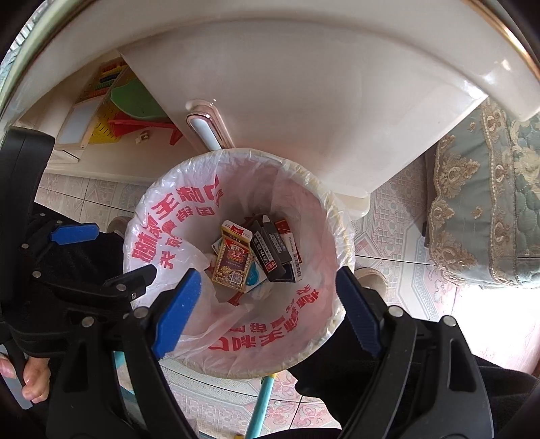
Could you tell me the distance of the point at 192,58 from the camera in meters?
0.103

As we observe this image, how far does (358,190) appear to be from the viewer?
0.301 metres

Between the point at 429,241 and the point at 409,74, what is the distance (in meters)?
0.343

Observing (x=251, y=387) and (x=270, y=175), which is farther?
(x=251, y=387)

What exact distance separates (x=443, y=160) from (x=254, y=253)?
16.07 inches

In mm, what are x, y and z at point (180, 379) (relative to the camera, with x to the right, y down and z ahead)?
(-244, 442, 394)

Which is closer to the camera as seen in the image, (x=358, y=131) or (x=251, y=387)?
(x=358, y=131)

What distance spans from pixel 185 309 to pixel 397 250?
0.483 metres

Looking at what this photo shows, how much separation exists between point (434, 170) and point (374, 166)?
0.240m

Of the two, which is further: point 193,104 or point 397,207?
point 397,207

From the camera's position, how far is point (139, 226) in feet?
0.690

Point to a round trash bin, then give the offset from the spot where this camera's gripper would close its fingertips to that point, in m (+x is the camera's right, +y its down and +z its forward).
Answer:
(341, 216), offset (0.067, -0.037, 0.063)

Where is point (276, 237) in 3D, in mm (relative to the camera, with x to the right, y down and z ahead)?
(9, 33, 321)

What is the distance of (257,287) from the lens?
0.356 metres

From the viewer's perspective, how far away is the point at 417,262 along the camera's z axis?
41.4 centimetres

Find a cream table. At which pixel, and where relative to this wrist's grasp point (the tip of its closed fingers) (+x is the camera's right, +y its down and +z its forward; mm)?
(304,84), offset (22, -128, -7)

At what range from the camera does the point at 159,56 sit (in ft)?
0.317

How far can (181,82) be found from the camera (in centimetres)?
12.9

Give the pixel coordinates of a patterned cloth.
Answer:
[489,203]

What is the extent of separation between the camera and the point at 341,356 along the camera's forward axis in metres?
0.198

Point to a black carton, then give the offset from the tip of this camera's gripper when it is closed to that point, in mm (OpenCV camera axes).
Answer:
(270, 250), offset (-1, 16, 195)
